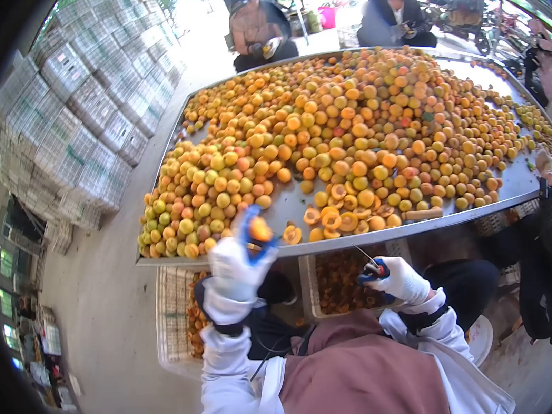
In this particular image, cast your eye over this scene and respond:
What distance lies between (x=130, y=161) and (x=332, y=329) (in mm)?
2167

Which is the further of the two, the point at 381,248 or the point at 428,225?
the point at 381,248

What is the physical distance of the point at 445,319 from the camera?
0.255m

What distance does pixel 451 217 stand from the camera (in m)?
0.394

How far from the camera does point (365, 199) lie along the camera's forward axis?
1.727ft

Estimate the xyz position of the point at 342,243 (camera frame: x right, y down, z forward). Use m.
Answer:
(0.158, 0.086, 0.480)

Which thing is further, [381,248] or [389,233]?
[381,248]

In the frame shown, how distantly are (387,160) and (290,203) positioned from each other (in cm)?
31.0

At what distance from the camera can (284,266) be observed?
82.2 cm

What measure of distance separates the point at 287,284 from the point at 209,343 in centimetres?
56.1

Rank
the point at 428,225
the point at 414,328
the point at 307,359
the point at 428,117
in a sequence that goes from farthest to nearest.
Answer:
the point at 428,117 > the point at 428,225 > the point at 414,328 > the point at 307,359

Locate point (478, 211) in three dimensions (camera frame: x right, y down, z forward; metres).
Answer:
(0.544, 0.014, 0.373)

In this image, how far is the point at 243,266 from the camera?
294mm

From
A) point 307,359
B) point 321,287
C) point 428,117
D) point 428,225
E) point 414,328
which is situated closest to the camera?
point 307,359

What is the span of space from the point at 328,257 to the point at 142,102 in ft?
7.038

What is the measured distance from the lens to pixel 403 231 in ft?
1.444

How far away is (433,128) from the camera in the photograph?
0.510 metres

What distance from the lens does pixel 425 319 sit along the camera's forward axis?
290 mm

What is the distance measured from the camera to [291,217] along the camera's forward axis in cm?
60.5

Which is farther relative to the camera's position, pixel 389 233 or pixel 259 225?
pixel 389 233

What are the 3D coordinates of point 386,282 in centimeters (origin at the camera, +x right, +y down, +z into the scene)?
(20.2, 14.2, 33.8)

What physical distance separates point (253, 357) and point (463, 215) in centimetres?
61.3

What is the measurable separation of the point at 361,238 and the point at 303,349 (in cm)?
30.6
